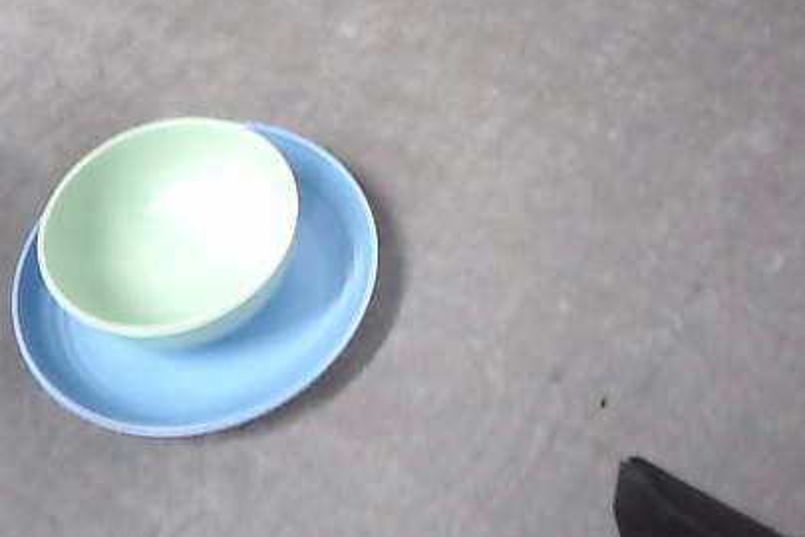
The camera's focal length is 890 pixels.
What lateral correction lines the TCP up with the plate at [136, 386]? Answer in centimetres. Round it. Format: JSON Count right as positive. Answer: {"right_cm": -8}
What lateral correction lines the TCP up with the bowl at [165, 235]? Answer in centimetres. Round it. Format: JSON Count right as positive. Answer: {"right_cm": -7}
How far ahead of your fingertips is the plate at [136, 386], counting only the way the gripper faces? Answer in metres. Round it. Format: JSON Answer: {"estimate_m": 0.31}
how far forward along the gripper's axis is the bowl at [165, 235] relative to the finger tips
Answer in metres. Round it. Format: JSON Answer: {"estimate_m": 0.37}
